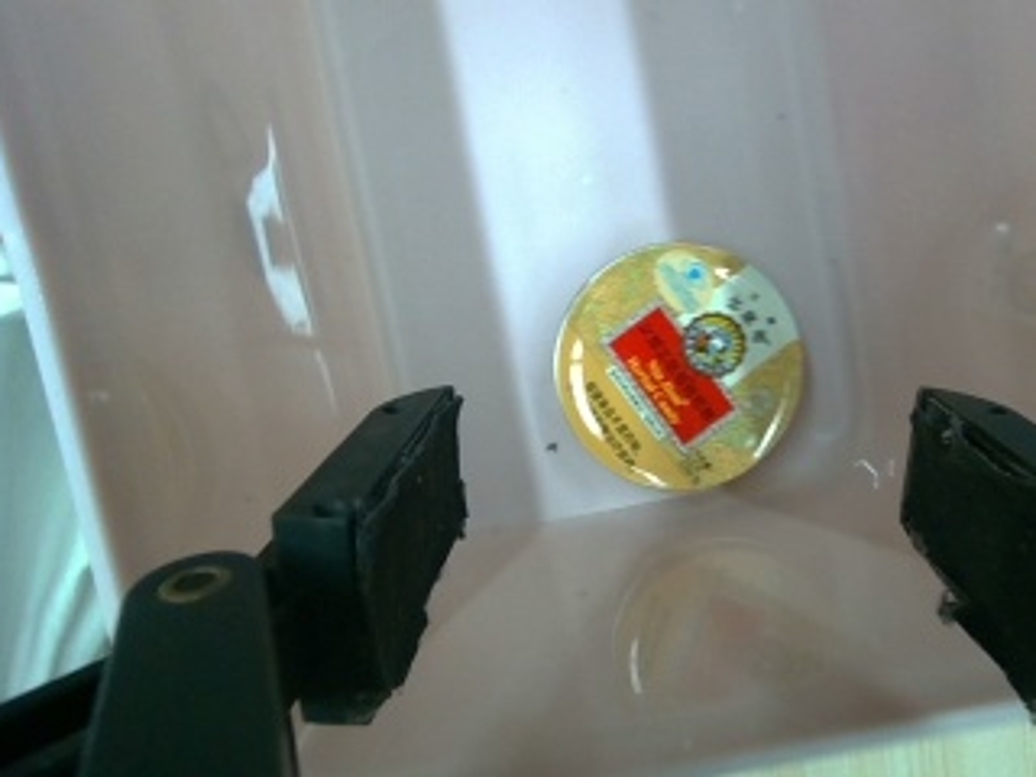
Teleop here, how wide is the tin so I can set the jaws?
(A) 14.6 cm (B) 66.0 cm (C) 31.0 cm (D) 6.8 cm
D

